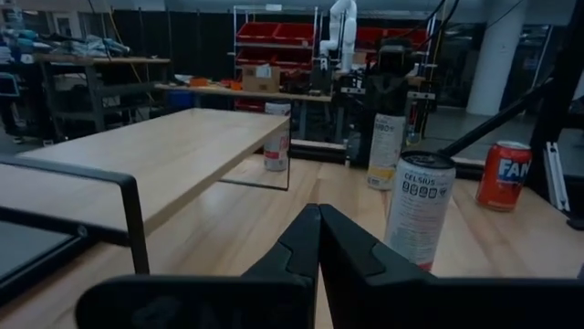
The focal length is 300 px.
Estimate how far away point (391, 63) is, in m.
0.559
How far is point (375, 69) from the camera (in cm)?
59.1
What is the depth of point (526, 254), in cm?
42.0
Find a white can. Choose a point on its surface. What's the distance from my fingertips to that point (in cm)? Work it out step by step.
Where the fingertips would meet: pixel (321, 218), depth ≈ 11.0 cm
White can: pixel (390, 124), depth ≈ 56.3 cm
Forward = object depth - fingertip depth = 56.3 - 11.0 = 45.3 cm
Right of the fingertips ≈ 17.3 cm
Down from the fingertips ≈ -10.0 cm
Distance = √(forward² + right² + down²) = √(45.3² + 17.3² + (-10.0)²) = 49.5 cm
